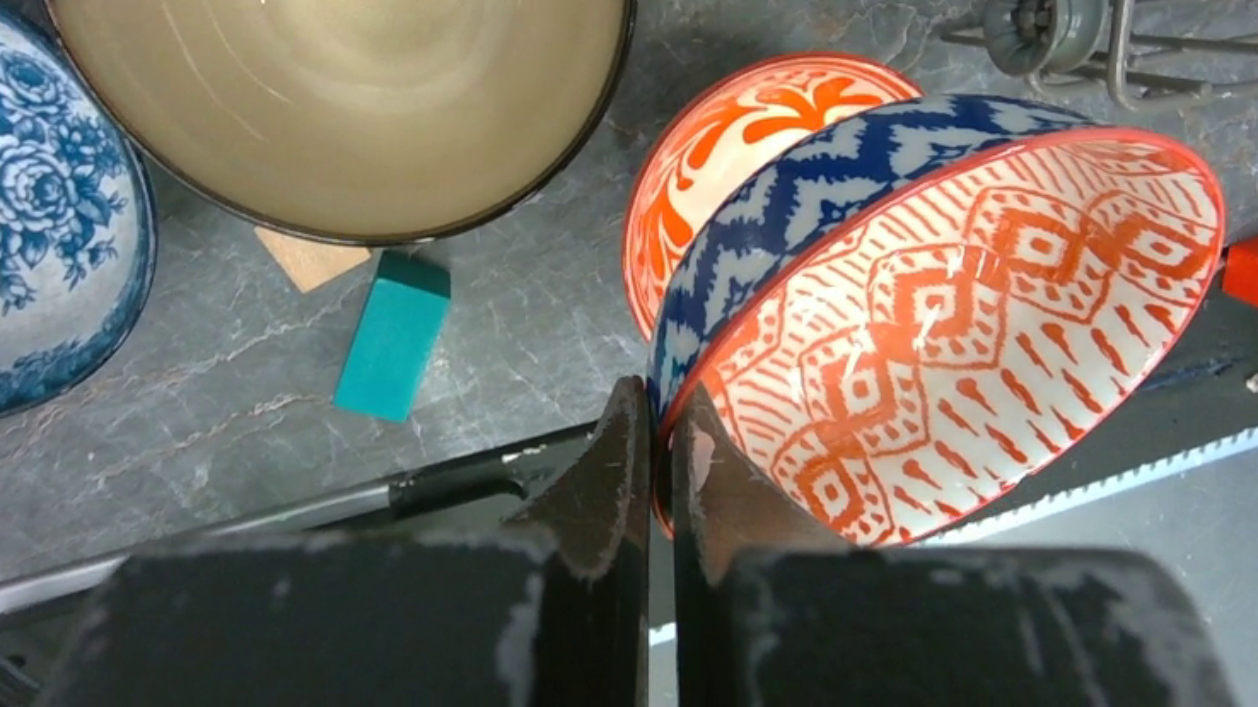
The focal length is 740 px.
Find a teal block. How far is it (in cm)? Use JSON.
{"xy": [391, 335], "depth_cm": 24.4}
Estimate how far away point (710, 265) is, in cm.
11.4
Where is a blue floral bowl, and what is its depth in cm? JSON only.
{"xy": [26, 229], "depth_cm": 21.6}
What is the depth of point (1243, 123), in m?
0.332
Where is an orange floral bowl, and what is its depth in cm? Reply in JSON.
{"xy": [726, 144], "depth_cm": 20.1}
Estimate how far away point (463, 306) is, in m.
0.272
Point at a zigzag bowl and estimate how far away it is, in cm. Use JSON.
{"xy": [963, 350], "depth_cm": 18.1}
